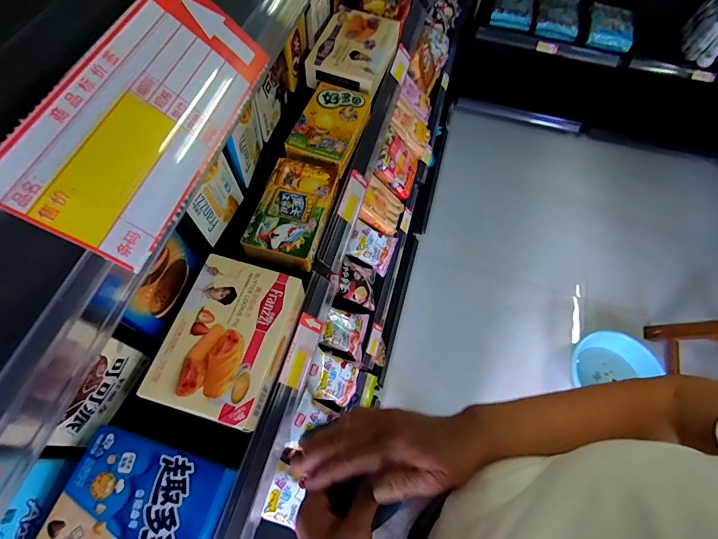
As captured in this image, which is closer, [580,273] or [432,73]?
[432,73]

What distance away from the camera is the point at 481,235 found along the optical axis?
2124 millimetres

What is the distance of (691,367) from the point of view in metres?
1.501

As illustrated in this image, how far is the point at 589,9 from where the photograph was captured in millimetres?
1839

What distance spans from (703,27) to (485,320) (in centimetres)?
169.2

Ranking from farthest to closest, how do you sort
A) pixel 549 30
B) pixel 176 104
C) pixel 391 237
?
pixel 549 30 > pixel 391 237 > pixel 176 104

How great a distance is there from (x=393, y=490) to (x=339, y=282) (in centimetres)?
76.4

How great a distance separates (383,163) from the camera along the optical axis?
1.181 metres

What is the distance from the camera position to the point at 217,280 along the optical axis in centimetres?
44.4

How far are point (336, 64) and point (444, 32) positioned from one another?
139.1cm

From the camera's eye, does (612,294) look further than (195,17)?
Yes

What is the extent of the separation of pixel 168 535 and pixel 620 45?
2347mm

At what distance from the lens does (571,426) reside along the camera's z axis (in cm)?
35.7

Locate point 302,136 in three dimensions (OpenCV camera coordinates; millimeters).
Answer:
(-86, -202, 571)

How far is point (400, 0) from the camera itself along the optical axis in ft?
2.452

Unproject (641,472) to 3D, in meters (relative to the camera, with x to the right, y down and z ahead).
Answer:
(0.180, 0.129, 0.239)

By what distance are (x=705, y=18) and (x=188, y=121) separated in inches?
100.59

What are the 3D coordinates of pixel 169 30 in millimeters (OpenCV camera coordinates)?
(-59, -74, 117)

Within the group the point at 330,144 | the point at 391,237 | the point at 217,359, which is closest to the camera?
the point at 217,359

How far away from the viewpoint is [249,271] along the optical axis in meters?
0.453

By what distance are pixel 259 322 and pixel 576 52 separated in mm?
2064

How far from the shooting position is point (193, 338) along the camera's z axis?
41.1cm

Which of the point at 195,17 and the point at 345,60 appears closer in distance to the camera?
the point at 195,17
